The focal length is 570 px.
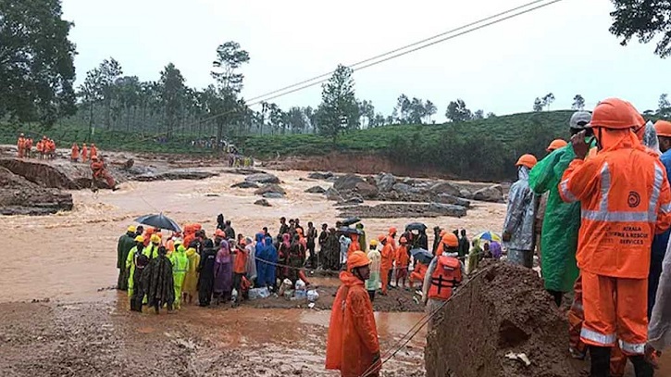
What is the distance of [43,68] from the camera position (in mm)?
36719

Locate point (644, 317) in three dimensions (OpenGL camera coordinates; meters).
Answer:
(1.69, -0.70, -3.13)

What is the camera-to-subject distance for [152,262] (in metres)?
11.1

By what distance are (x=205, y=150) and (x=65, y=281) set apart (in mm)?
56046

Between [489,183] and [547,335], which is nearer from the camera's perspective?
[547,335]

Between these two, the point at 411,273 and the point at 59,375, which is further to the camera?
the point at 411,273

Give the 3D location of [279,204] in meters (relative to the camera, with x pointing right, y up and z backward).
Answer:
(-3.38, -0.94, -34.28)

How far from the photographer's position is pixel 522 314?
3.62 meters

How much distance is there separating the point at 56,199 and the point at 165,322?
61.7 feet

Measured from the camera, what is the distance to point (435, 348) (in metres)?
5.22

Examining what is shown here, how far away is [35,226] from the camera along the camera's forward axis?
22.9m

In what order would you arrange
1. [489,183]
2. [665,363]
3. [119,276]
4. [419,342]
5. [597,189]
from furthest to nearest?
[489,183] → [119,276] → [419,342] → [665,363] → [597,189]

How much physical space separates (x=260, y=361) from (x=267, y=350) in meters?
0.66

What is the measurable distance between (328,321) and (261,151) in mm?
63261

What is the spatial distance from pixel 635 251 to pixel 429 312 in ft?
14.4

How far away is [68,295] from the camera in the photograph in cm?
1348

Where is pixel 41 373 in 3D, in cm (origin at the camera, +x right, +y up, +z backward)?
(-382, -240, -742)

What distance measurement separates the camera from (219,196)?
35.9m

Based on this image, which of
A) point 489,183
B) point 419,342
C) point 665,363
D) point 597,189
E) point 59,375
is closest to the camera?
point 597,189

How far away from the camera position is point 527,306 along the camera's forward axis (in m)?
3.67

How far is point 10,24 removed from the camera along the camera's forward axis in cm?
3466

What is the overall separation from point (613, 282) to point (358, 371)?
9.29 ft

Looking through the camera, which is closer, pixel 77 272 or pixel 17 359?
pixel 17 359
